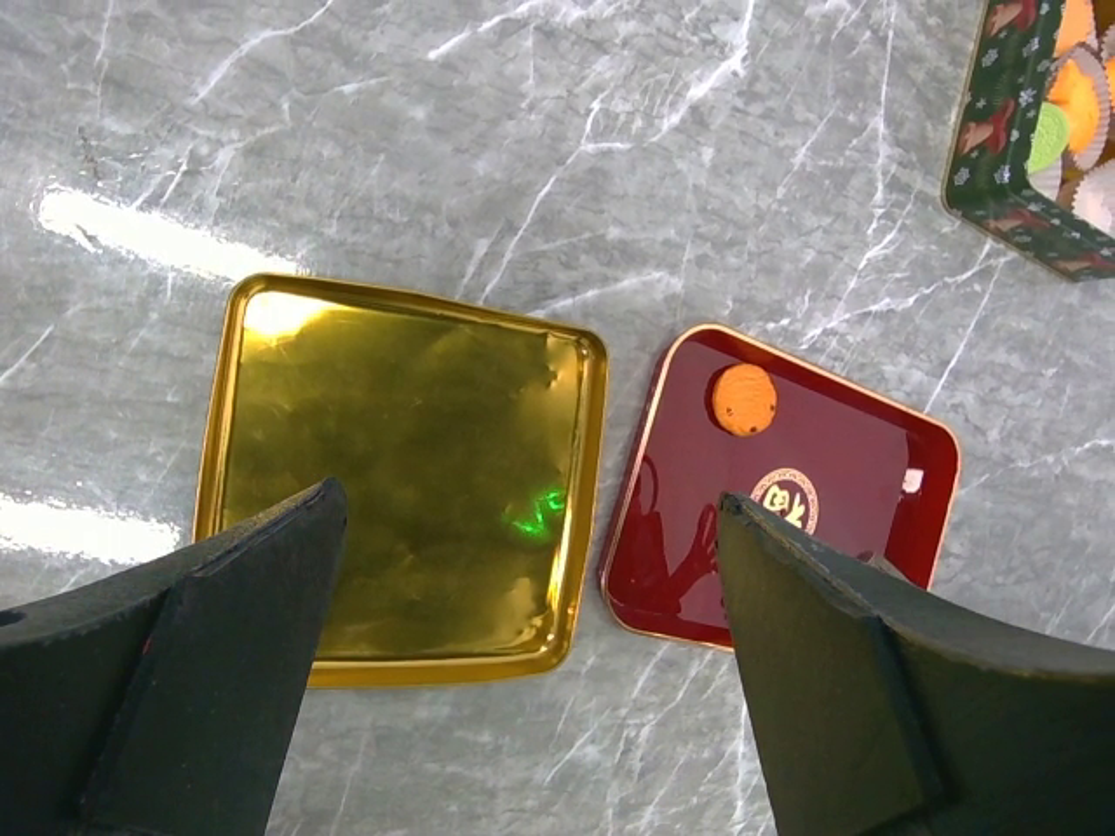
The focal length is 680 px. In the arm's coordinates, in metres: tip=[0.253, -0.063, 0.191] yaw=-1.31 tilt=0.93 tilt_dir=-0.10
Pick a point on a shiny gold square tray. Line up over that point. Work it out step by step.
Shiny gold square tray: at (399, 471)
Where the gripper would land: (377, 448)
Error right in the picture ~ 0.010 m
Error up in the picture ~ -0.011 m
Picture right, in the arm's axes = (cos(yaw), sin(yaw)) = (cos(-1.31), sin(-1.31)) = (0.258, -0.966)
Picture up, in the arm's axes = (-sin(yaw), cos(yaw)) = (0.966, 0.258)
Move = error right * picture right + error up * picture up = 0.010 * (0.258, -0.966) + (-0.011) * (0.966, 0.258) = (-0.008, -0.012) m
Target = tip + move = (0.253, -0.063) + (-0.008, -0.012) = (0.245, -0.075) m
Distance to move = sqrt((-0.008)**2 + (-0.012)**2) = 0.014 m
Already lined up (within 0.02 m)? 0.014 < 0.02, so yes
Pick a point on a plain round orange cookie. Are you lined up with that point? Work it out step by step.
Plain round orange cookie: at (744, 397)
Where the gripper would land: (377, 448)
Error right in the picture ~ 0.200 m
Error up in the picture ~ 0.025 m
Picture right, in the arm's axes = (cos(yaw), sin(yaw)) = (cos(-1.31), sin(-1.31)) = (0.258, -0.966)
Picture up, in the arm's axes = (-sin(yaw), cos(yaw)) = (0.966, 0.258)
Move = error right * picture right + error up * picture up = 0.200 * (0.258, -0.966) + 0.025 * (0.966, 0.258) = (0.076, -0.187) m
Target = tip + move = (0.253, -0.063) + (0.076, -0.187) = (0.329, -0.250) m
Distance to move = sqrt(0.076**2 + (-0.187)**2) = 0.202 m
Lined up (within 0.02 m)? 0.202 >= 0.02, so no
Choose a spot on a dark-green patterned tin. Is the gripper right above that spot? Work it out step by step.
Dark-green patterned tin: at (979, 148)
Where the gripper would land: (377, 448)
Error right in the picture ~ 0.371 m
Error up in the picture ~ 0.187 m
Picture right, in the arm's axes = (cos(yaw), sin(yaw)) = (cos(-1.31), sin(-1.31)) = (0.258, -0.966)
Picture up, in the arm's axes = (-sin(yaw), cos(yaw)) = (0.966, 0.258)
Move = error right * picture right + error up * picture up = 0.371 * (0.258, -0.966) + 0.187 * (0.966, 0.258) = (0.276, -0.310) m
Target = tip + move = (0.253, -0.063) + (0.276, -0.310) = (0.529, -0.373) m
Distance to move = sqrt(0.276**2 + (-0.310)**2) = 0.415 m
Lined up (within 0.02 m)? 0.415 >= 0.02, so no
